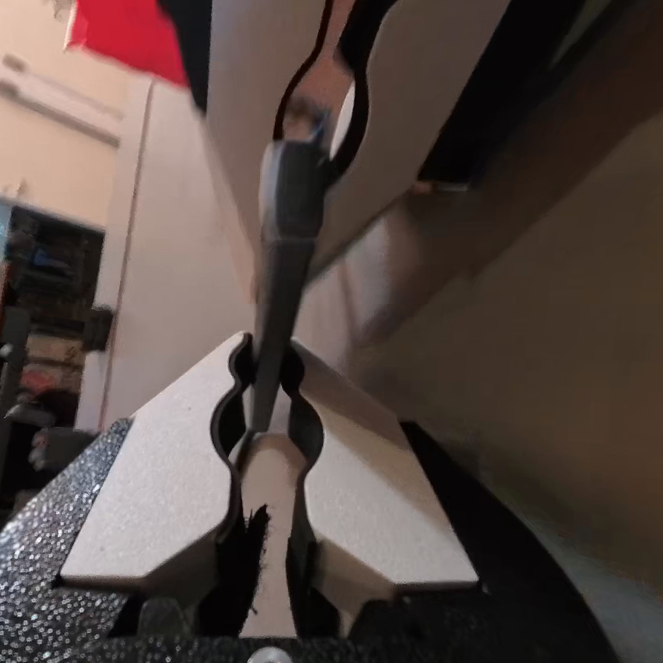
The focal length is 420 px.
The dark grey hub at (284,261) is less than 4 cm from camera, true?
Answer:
nope
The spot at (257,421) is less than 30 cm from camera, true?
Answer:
yep
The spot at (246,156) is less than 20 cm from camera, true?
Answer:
yep
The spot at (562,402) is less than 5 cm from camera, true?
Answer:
nope
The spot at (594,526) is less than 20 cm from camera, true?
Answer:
yep
